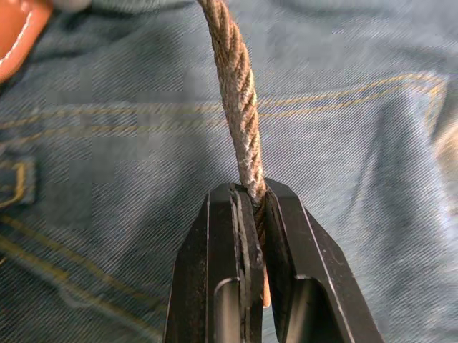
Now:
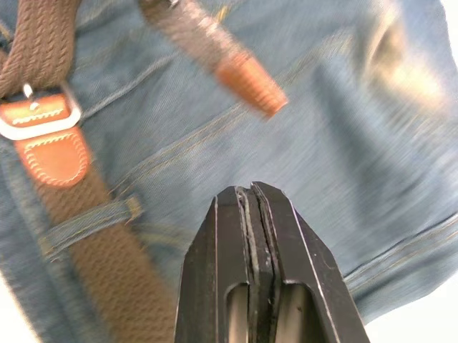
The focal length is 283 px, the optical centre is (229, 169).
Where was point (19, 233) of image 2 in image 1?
out of view
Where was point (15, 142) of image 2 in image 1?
out of view
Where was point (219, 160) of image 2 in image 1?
hidden
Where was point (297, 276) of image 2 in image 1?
on the gripper
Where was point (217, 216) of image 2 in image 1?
on the gripper
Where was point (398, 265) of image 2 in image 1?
out of view
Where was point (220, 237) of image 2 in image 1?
on the gripper
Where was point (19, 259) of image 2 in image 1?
out of view
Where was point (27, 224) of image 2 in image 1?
out of view
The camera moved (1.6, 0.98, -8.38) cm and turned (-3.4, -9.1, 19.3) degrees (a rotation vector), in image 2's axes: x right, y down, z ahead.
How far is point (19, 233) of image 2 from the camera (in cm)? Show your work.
Same point in image 1: out of view, so can't triangulate
Depth by eye ~ 16.1 cm
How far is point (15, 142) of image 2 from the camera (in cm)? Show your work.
Same point in image 1: out of view, so can't triangulate
Depth by eye ~ 15.1 cm
